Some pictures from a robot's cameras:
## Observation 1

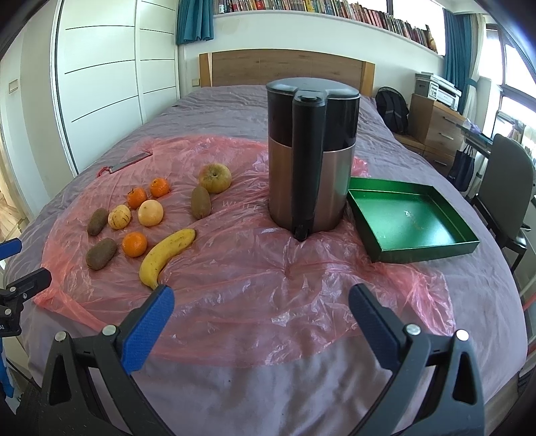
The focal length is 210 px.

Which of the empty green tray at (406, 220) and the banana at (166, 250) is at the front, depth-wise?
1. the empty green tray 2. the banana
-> 2
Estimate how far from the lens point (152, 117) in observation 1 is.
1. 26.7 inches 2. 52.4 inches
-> 2
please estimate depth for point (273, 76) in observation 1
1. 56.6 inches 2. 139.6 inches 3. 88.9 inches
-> 1
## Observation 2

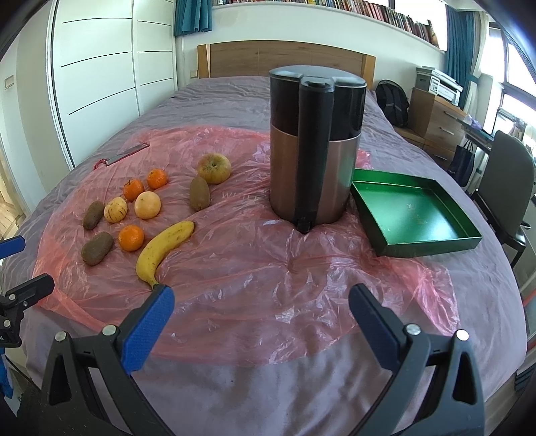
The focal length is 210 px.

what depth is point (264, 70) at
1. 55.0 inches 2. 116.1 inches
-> 1
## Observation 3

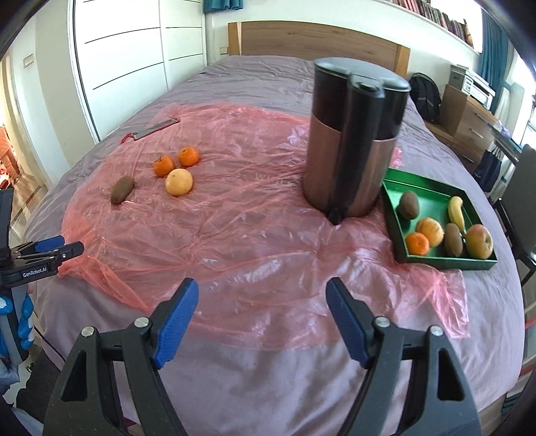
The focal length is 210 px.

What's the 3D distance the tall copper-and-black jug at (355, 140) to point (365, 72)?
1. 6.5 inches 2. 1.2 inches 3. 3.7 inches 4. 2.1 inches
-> 3
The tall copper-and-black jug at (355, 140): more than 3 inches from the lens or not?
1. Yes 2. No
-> 1
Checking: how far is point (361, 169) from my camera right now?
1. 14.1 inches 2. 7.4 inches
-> 2
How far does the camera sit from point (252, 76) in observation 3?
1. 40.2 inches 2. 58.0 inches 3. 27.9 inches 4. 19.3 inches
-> 1
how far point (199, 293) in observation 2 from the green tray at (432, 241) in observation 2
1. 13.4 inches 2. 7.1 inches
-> 1
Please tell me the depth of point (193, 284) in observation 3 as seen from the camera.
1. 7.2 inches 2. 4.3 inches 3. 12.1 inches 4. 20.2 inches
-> 2
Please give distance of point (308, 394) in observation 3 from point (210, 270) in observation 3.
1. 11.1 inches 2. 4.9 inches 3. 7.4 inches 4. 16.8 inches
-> 3
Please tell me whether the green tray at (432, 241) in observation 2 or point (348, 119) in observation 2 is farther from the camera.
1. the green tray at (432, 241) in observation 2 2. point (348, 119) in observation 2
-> 1
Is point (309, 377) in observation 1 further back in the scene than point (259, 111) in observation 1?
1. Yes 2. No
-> 2
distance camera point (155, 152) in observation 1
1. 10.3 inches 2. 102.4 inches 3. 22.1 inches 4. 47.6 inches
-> 3
